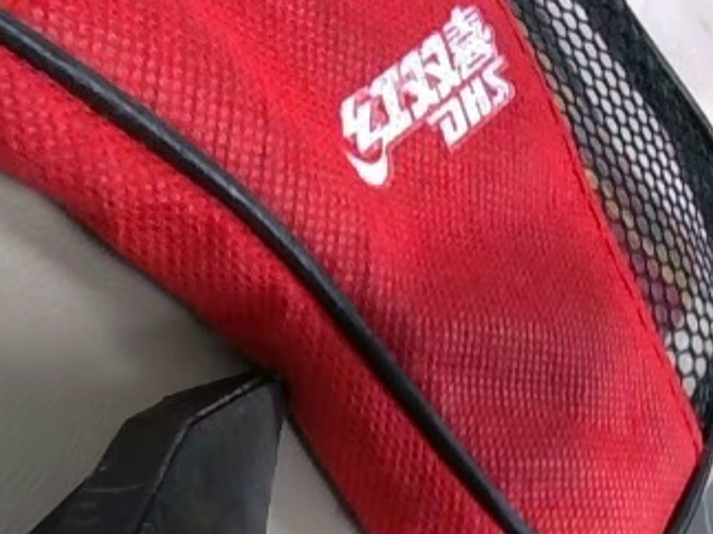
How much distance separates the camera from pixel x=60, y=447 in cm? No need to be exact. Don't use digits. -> Nine centimetres
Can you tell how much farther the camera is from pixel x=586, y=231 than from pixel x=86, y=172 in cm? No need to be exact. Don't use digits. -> Six centimetres
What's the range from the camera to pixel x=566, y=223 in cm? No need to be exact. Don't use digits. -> Fifteen centimetres
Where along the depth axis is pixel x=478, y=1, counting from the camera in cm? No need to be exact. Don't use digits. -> Fifteen centimetres
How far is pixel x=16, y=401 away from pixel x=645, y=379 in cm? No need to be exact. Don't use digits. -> Ten centimetres
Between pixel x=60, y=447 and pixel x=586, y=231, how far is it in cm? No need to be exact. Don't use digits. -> Ten centimetres
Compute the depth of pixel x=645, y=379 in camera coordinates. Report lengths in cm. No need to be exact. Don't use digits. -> Fifteen centimetres
